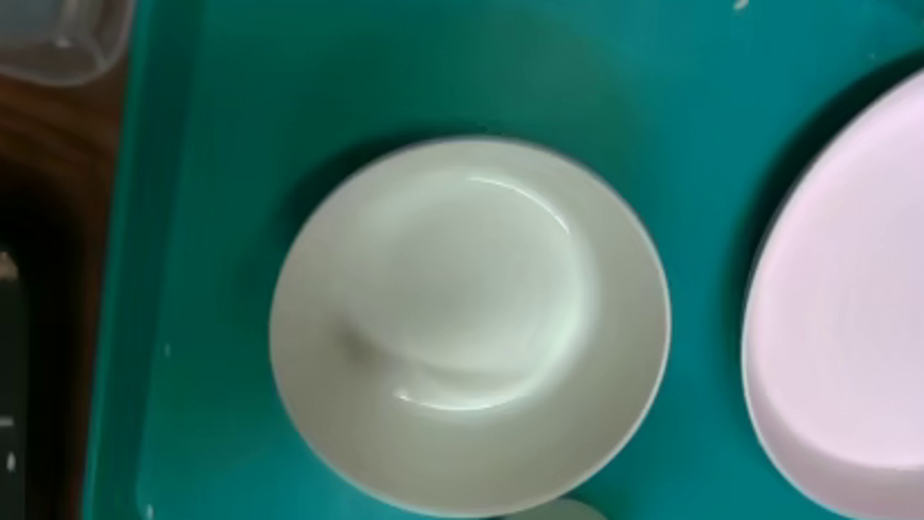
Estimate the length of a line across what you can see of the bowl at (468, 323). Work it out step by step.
True size ≈ 11.9 cm
Edge pixels: (268, 327), (668, 327)
Size in the image = 668 - 268 = 400 px
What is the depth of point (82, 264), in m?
0.241
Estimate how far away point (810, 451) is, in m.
0.299
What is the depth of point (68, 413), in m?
0.260
